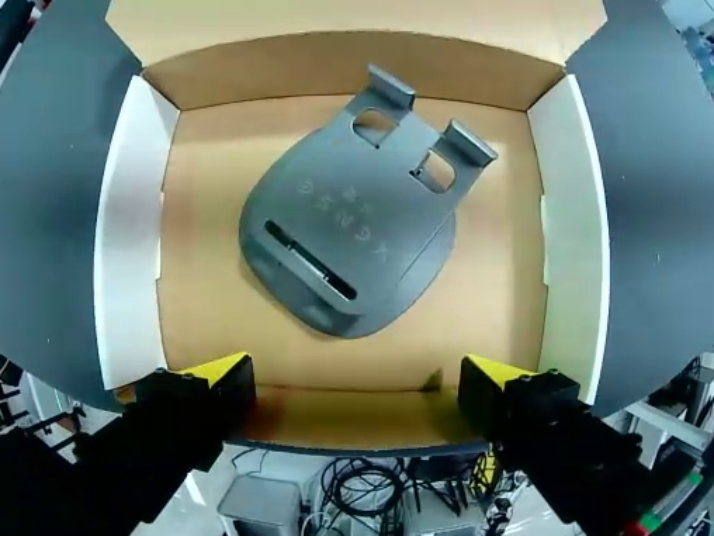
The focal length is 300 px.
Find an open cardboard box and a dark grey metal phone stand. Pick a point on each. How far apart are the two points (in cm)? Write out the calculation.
Open cardboard box: at (131, 245), depth ≈ 10.6 cm
Dark grey metal phone stand: at (349, 239), depth ≈ 10.0 cm
Offset in the image plane ≈ 10.0 cm
Depth offset = 10.6 − 10.0 = 0.6 cm
Distance = √(offset in the image plane² + depth offset²) = √(10.0² + 0.6²) = 10.0 cm
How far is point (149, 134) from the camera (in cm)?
10.8
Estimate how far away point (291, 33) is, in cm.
8.6
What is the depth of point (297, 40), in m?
0.090
